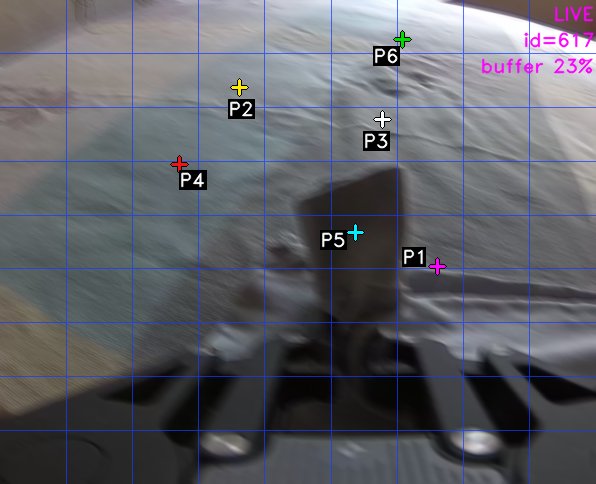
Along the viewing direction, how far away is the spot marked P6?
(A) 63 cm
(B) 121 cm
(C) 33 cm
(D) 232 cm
A
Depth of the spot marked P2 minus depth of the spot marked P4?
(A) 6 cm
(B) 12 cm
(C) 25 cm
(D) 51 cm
B
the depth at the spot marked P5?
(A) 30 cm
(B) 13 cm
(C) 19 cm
B
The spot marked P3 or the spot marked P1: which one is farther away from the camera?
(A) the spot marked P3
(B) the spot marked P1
A
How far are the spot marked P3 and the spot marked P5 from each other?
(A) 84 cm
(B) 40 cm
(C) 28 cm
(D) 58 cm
C
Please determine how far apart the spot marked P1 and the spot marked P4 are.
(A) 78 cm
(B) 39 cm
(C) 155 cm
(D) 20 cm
D
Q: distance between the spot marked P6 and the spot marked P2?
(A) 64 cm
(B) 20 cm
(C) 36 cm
C
